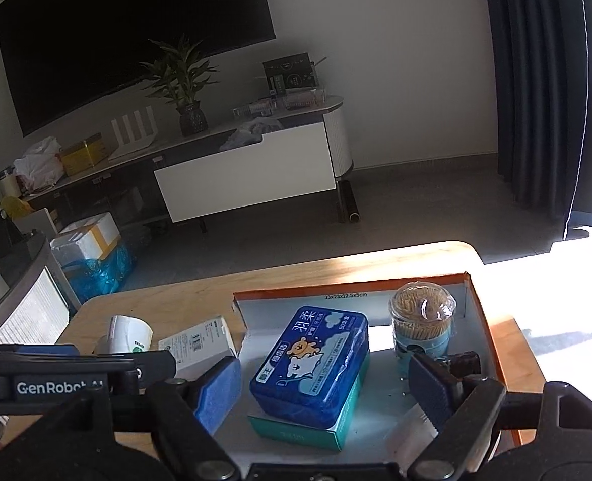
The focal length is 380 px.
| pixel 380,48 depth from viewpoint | 1.34 m |
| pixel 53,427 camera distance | 0.06 m |
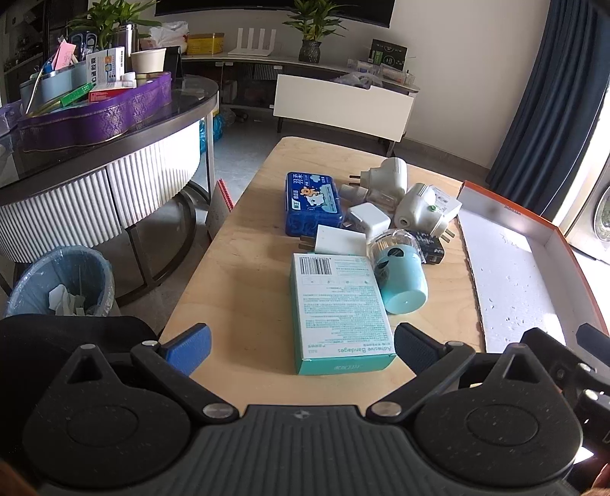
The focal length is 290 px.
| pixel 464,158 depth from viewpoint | 1.52 m |
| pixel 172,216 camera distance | 0.85 m |
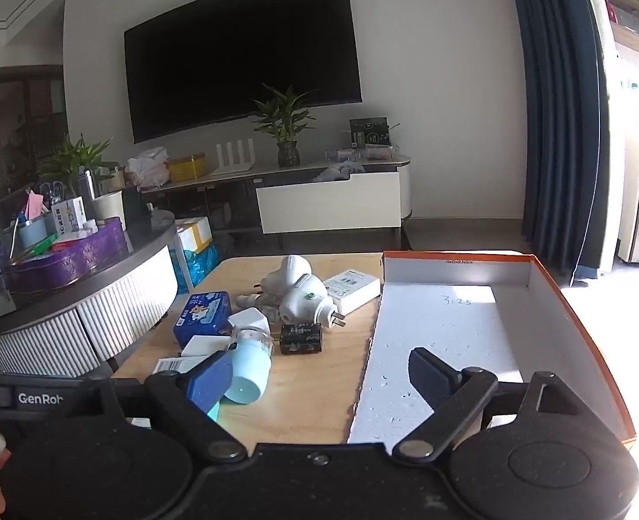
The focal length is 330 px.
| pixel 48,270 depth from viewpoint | 0.42 m |
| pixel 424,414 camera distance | 0.25 m |
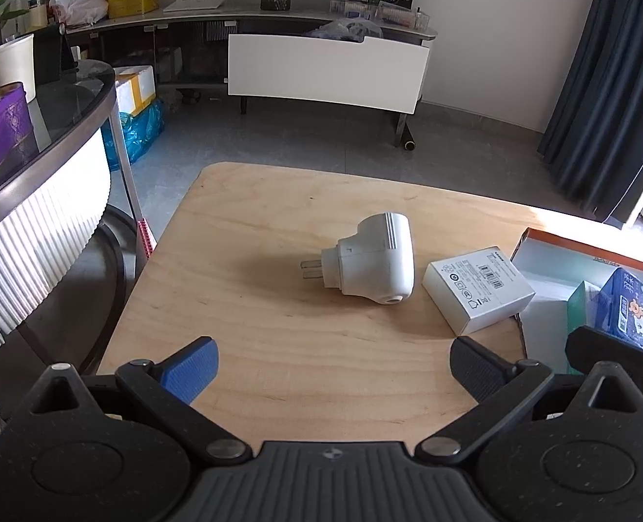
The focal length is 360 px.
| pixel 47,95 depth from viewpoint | 0.39 m |
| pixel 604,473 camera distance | 0.04 m |
